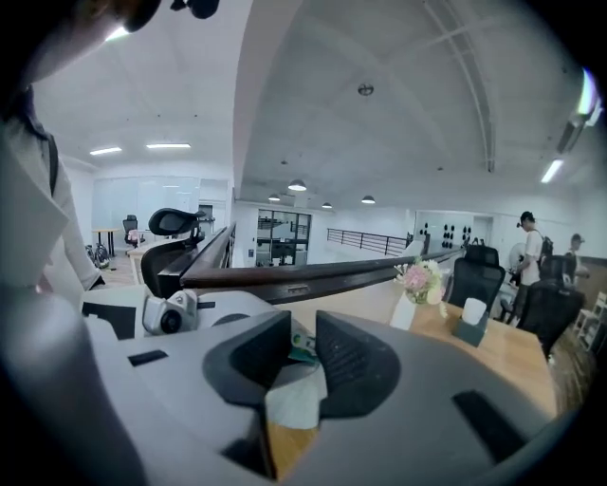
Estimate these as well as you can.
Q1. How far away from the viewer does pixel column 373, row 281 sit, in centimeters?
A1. roughly 40.2 centimeters

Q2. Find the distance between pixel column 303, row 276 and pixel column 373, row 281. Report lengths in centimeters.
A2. roughly 21.5 centimeters

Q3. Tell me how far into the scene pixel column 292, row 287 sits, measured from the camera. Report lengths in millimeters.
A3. roughly 324 millimeters

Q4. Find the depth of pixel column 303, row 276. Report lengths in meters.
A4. roughly 0.379 meters

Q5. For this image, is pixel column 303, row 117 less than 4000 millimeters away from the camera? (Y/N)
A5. Y

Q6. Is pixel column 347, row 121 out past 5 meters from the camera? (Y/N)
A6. N

